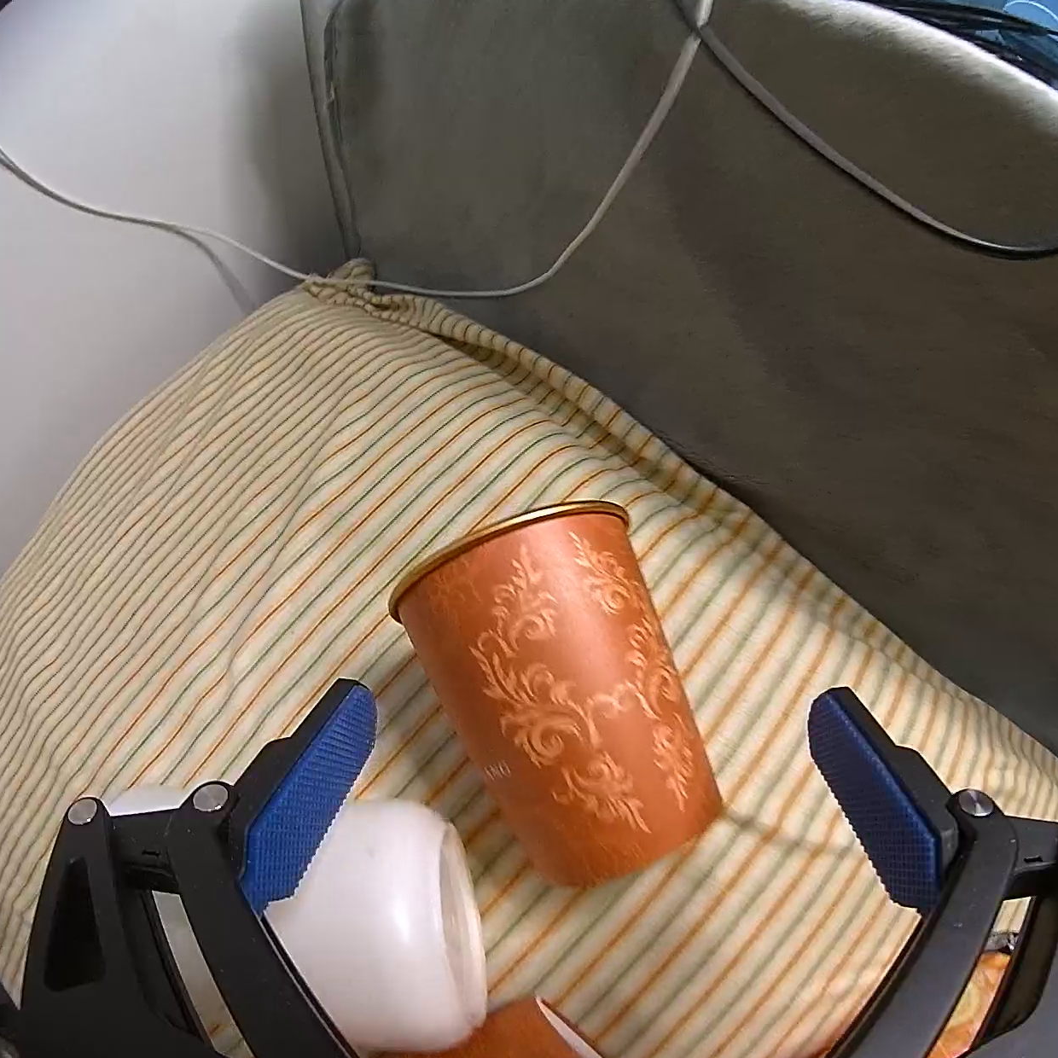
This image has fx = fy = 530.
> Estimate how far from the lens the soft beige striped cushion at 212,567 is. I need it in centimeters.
Close to 18.0 centimeters.
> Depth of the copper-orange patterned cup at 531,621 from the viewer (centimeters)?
Around 11.0 centimeters.
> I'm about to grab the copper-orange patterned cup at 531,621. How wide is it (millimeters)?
Roughly 54 millimeters.
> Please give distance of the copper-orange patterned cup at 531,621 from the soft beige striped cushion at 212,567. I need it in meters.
Estimated: 0.161 meters.
